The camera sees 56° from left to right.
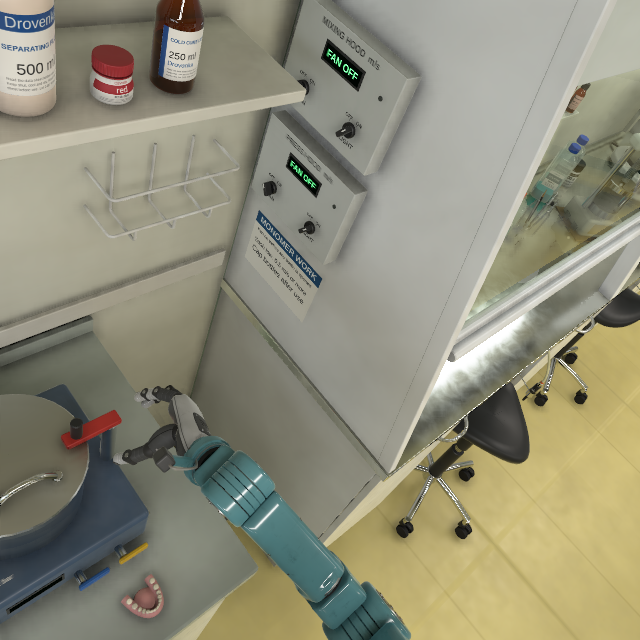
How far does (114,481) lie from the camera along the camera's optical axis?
3.320 feet

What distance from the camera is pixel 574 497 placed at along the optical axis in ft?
8.28

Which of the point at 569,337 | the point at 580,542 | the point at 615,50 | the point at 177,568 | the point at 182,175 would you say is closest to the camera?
the point at 615,50

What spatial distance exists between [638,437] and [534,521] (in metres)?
0.85

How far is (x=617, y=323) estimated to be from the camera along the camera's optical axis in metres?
2.45

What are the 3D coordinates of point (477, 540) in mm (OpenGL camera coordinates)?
(594, -832, -2257)

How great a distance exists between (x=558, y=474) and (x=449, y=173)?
6.747ft

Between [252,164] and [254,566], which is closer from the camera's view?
[254,566]

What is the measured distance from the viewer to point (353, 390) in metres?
1.29

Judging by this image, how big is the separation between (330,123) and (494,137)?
0.958 feet

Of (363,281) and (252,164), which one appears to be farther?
(252,164)

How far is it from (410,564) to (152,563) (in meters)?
1.32

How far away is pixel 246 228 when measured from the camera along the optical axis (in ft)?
4.48

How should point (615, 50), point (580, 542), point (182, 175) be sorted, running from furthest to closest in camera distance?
point (580, 542), point (182, 175), point (615, 50)

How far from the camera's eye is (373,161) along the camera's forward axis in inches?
38.49

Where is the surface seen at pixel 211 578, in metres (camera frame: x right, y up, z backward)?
(-0.190, -0.454, -1.050)

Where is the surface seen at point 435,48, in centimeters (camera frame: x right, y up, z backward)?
(16.5, 38.7, -85.3)

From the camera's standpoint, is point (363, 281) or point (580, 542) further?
point (580, 542)

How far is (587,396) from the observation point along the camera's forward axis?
2843mm

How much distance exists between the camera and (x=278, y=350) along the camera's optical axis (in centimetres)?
144.6

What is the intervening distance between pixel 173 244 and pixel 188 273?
10.8 centimetres

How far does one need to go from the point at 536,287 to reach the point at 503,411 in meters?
0.77

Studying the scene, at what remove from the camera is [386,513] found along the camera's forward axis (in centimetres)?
221.1
